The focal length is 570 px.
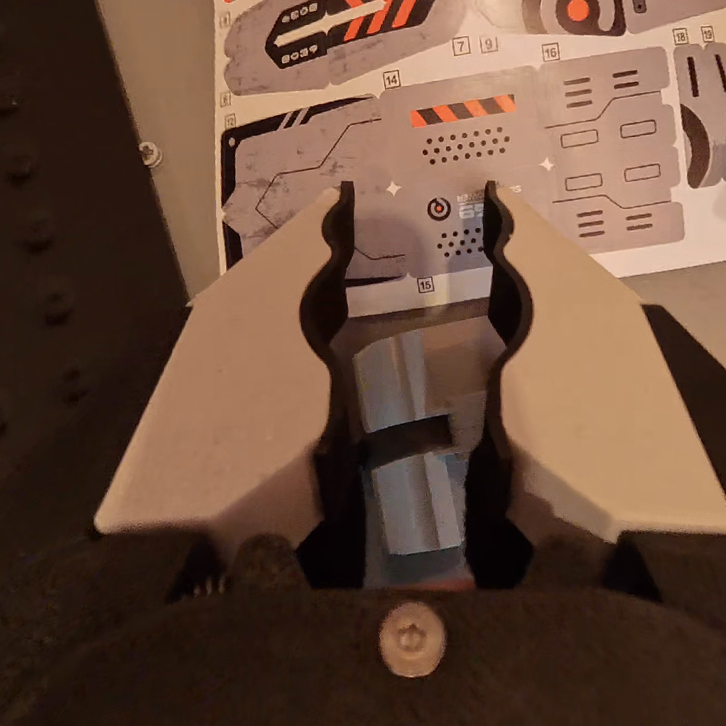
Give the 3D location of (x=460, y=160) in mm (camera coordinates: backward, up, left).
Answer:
(-141, 54, -26)

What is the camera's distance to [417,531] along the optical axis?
0.501 feet

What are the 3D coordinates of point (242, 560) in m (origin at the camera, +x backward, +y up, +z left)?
(-0.065, -0.019, 0.012)

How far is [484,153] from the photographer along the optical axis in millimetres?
140

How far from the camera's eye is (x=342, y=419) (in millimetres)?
79

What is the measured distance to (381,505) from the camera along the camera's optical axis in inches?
6.03

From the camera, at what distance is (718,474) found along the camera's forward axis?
0.222 feet

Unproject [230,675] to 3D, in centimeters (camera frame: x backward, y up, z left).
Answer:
(-5.5, -2.4, 1.0)

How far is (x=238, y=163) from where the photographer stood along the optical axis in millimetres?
165

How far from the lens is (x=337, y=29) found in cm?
14.2

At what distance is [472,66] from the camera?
0.132 metres

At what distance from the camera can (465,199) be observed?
0.474ft
